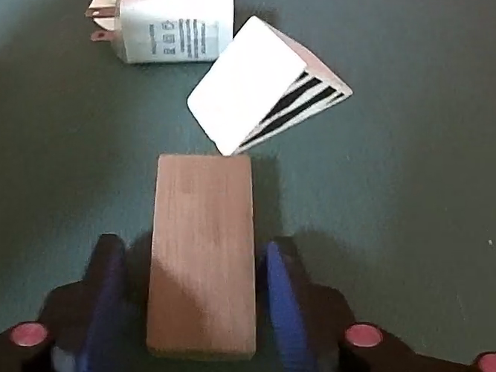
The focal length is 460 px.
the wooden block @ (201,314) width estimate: 0.027 metres
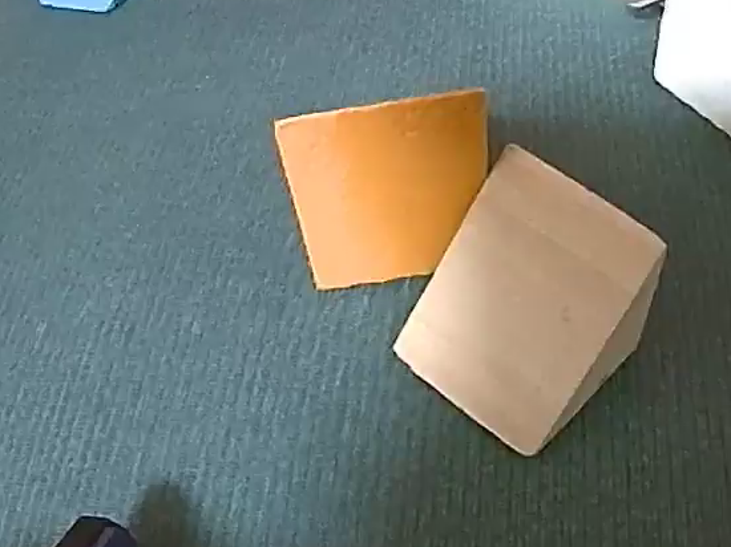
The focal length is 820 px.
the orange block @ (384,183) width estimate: 0.030 metres
